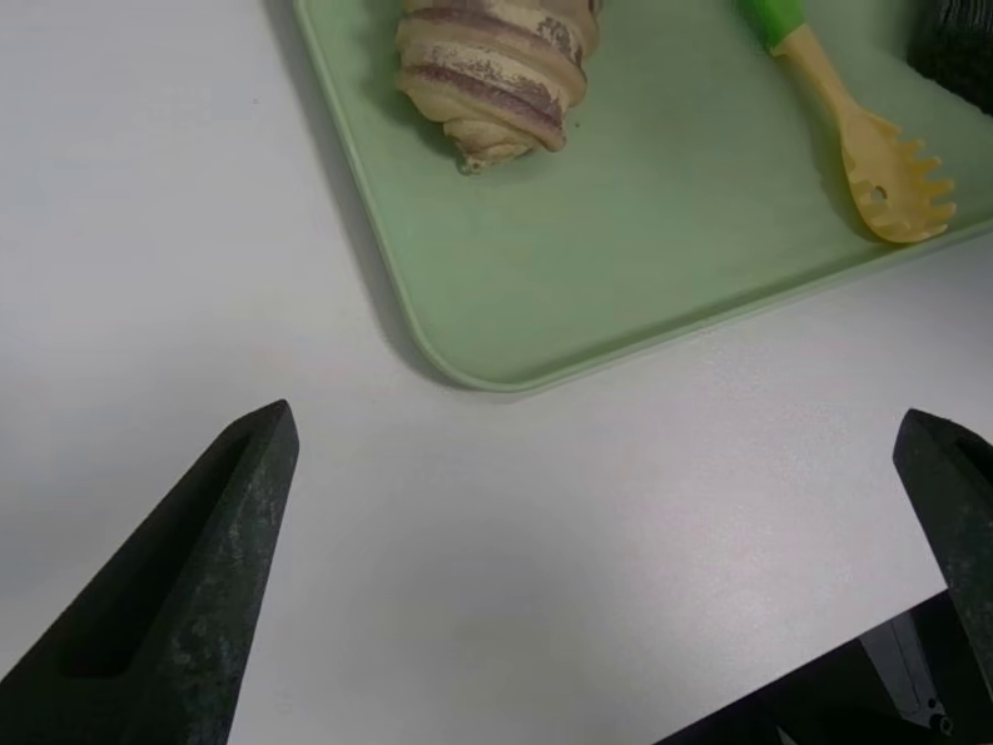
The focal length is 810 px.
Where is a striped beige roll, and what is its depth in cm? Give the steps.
Position in the image: (490, 51)
Opposite edges: (397, 86), (586, 86)
Size in pixels = 586 − 397 = 189 px
Physical size ≈ 6.2 cm
Depth = focal length × physical size ÷ size in pixels = 810 × 6.2 ÷ 189 = 26.6 cm
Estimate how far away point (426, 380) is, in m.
0.279
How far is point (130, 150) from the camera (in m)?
0.253
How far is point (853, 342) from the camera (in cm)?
33.6
